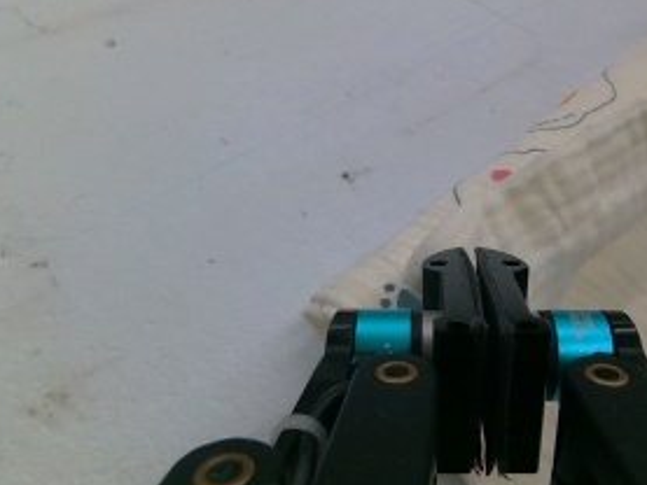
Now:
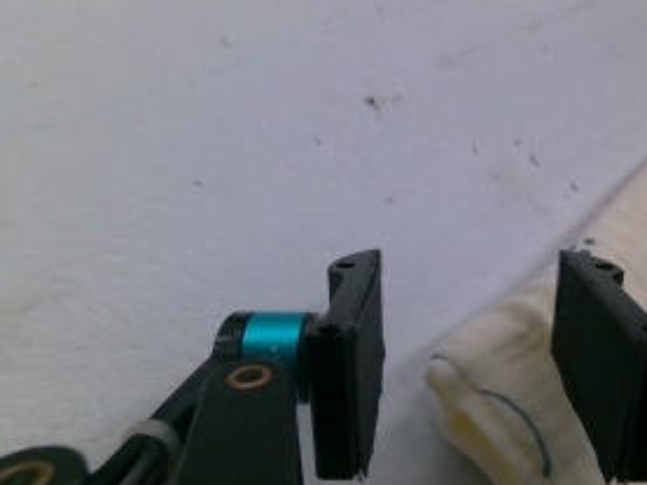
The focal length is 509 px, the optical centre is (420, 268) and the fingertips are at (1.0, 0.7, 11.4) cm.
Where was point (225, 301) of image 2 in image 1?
[239, 352]
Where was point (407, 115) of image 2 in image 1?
[376, 183]
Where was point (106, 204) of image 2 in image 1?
[142, 285]
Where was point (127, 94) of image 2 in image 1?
[151, 195]
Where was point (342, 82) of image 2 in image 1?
[321, 163]
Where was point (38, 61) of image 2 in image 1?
[81, 177]
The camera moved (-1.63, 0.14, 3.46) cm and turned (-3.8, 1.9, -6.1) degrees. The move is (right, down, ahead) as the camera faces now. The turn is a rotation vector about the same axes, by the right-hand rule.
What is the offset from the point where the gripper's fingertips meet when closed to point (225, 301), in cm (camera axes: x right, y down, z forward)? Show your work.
In image 1: (239, 352)
Lens distortion: small
Corrected for the turn = (239, 352) rotated by (3.8, -1.9, 6.1) degrees = (215, 298)
Shift in x = 215 - 225 = -10 px
Pixels from centre = 215 - 420 = -205 px
Depth = (focal length * move right - pixels from centre * move ahead) / shift = (509 * (-1.63) - (-205) * 3.46) / (-10) = (-829.67 - (-709.3)) / (-10) = -120.37 / (-10) = 12.0 cm
Right of the camera = (x - centre x) * depth / focal length = (225 - 420) * 12.0 / 509 = -4.6 cm
Down from the camera = (y - centre y) * depth / focal length = (301 - 268) * 12.0 / 509 = 0.8 cm
Offset = (right, down, depth) - fingertips = (-4.6, 0.8, 12.0) - (1.0, 0.7, 11.4) = (-5.6, 0.1, 0.6) cm
Is that point where the fingertips would close? no
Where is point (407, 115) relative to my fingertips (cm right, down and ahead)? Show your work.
In image 1: (376, 183)
Lens distortion: small
Corrected for the turn = (376, 183) rotated by (3.8, -1.9, 6.1) degrees = (370, 142)
Shift in x = 370 - 407 = -37 px
Pixels from centre = 370 - 420 = -50 px
Depth = (focal length * move right - pixels from centre * move ahead) / shift = (509 * (-1.63) - (-50) * 3.46) / (-37) = (-829.67 - (-173)) / (-37) = -656.67 / (-37) = 17.7 cm
Right of the camera = (x - centre x) * depth / focal length = (407 - 420) * 17.7 / 509 = -0.5 cm
Down from the camera = (y - centre y) * depth / focal length = (115 - 268) * 17.7 / 509 = -5.3 cm
Offset = (right, down, depth) - fingertips = (-0.5, -5.3, 17.7) - (1.0, 0.7, 11.4) = (-1.5, -6.0, 6.3) cm
Is that point where the fingertips would close? no
